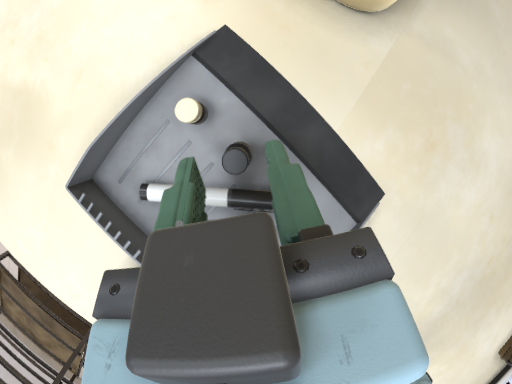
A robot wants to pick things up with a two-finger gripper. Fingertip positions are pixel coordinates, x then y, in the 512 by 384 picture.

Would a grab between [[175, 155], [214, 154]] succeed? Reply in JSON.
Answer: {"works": false, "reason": "misses"}

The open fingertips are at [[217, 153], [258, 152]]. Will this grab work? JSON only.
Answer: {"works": true}

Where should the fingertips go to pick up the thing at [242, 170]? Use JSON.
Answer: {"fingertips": [[215, 144], [260, 169]]}

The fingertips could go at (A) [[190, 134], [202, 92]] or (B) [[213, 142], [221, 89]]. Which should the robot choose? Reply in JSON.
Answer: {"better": "A", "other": "slips"}

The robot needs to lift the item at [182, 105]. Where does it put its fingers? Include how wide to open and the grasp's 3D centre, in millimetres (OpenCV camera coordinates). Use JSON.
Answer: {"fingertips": [[188, 135], [204, 91]], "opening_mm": 42, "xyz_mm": [-53, -70, 209]}

